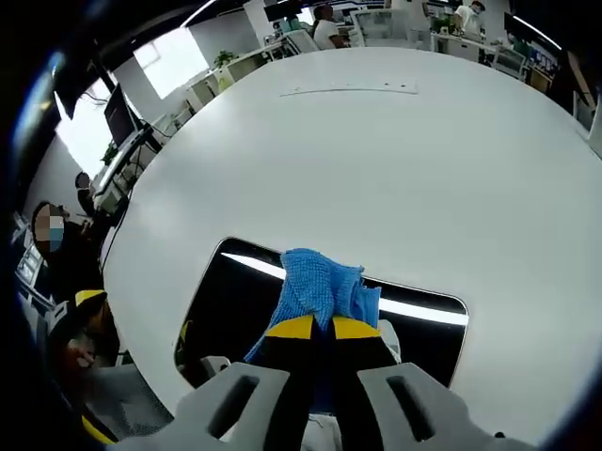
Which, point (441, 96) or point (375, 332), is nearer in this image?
point (375, 332)

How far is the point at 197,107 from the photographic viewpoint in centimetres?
324.3

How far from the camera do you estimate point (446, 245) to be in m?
0.135

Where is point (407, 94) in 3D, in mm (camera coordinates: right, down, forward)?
(180, -249, 272)

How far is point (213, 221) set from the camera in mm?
220

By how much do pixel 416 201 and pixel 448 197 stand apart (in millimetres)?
36

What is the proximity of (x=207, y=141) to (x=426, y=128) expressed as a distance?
1.382 feet

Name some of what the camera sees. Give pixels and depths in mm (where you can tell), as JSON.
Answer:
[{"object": "bunched blue cleaning cloth", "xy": [314, 287], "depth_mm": 109}, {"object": "round white table", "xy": [376, 150], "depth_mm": 208}, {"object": "dark rectangular mirror", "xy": [226, 301]}]

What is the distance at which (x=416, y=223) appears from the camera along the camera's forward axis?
0.152 meters

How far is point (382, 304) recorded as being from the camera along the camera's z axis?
0.406 feet

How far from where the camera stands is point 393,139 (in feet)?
0.696

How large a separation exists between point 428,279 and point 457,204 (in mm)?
82

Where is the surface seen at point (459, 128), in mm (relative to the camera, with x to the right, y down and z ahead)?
(215, -145, 199)

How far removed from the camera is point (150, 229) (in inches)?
10.54

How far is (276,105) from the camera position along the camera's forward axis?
35.7 cm

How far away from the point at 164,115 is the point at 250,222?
4694 millimetres

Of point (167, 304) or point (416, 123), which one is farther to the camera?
point (416, 123)

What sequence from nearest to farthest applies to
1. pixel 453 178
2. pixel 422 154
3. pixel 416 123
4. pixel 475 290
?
pixel 475 290, pixel 453 178, pixel 422 154, pixel 416 123
